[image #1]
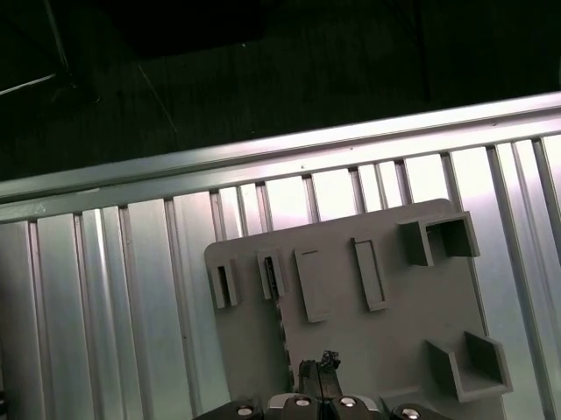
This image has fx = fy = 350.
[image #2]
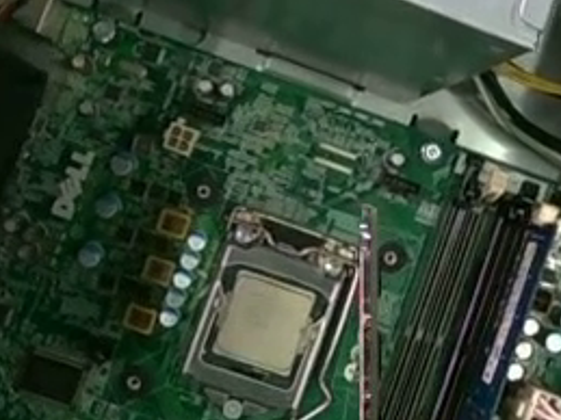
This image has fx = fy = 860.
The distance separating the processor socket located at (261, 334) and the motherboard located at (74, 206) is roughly 8.4cm.
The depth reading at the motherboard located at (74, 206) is 32.2cm.
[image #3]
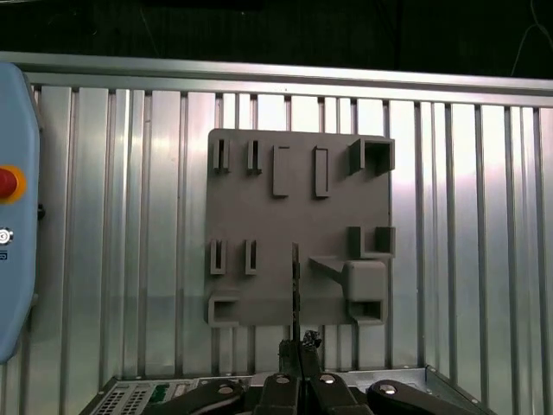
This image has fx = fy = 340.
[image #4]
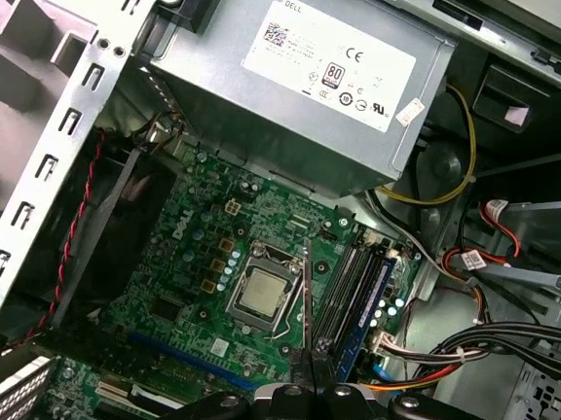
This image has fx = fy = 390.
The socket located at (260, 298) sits 31.8cm from the camera.
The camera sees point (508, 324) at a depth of 27.4cm.
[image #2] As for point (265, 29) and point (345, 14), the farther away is point (265, 29).
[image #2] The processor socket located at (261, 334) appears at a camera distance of 32.1cm.
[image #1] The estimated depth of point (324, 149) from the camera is 29.5cm.
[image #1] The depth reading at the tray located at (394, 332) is 27.9cm.
